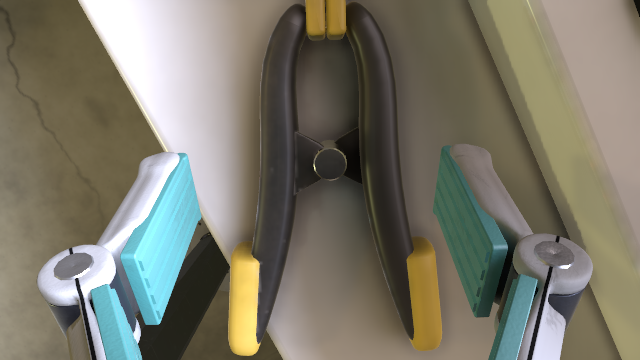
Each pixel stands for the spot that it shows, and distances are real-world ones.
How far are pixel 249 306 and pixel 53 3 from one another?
4.584 feet

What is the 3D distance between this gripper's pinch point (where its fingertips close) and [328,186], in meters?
0.069

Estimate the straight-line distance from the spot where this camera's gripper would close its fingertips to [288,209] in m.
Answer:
0.050

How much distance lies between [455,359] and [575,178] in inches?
4.09

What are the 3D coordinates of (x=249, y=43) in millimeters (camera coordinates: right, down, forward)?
(-30, -58, 194)

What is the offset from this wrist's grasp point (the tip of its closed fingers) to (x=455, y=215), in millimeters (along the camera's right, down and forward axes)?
(38, 5, -13)

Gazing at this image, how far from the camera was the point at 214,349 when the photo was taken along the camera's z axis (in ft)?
4.772

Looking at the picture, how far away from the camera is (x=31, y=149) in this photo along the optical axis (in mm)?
1343

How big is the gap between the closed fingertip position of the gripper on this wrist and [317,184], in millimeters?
68

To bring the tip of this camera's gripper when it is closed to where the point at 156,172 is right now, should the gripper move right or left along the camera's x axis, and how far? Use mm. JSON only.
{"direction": "left", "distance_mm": 43}

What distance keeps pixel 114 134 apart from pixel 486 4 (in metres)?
1.336

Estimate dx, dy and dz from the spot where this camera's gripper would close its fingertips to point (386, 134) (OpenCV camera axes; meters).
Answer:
(0.027, -0.022, 0.041)

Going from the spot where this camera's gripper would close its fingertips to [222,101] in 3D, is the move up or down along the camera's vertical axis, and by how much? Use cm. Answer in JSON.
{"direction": "up", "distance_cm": 3.9}

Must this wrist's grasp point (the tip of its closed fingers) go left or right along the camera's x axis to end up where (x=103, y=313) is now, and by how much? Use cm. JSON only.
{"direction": "left", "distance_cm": 4.0}

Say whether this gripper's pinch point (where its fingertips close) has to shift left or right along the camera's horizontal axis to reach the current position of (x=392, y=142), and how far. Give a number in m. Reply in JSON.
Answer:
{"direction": "right", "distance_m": 0.029}

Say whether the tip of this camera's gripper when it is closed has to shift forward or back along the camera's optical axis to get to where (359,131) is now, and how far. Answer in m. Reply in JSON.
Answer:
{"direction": "forward", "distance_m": 0.050}

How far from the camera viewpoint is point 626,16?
0.143m

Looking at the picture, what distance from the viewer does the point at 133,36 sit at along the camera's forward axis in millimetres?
194

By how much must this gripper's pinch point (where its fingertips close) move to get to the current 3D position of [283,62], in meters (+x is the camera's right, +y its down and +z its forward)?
(-0.012, -0.049, 0.035)

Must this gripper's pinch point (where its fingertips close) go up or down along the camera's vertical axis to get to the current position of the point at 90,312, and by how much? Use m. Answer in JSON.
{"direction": "down", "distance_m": 0.021}
